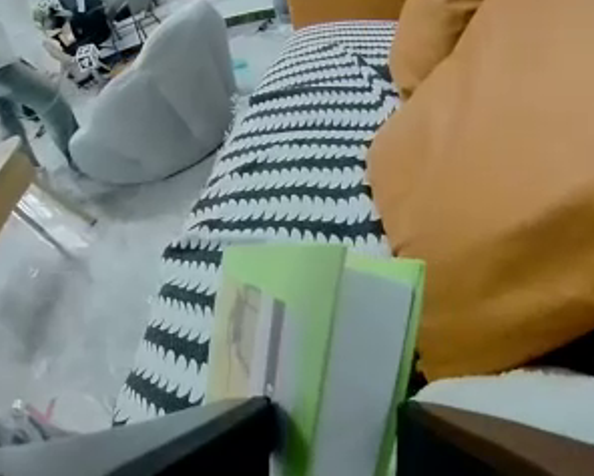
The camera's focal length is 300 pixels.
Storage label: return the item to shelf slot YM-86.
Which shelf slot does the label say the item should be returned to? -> Slot YM-86
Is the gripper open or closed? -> It is partly open, with its jaws on either side of a green object.
depth from camera for the spot at (412,87) -> Roughly 40.6 centimetres.
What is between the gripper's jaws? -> A green book-like object
Which is closer to the camera if you compare the spot at (293,151) and the spot at (586,39)? -> The spot at (586,39).
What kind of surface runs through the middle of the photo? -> It is a soft seat covered in black-and-white patterned fabric.
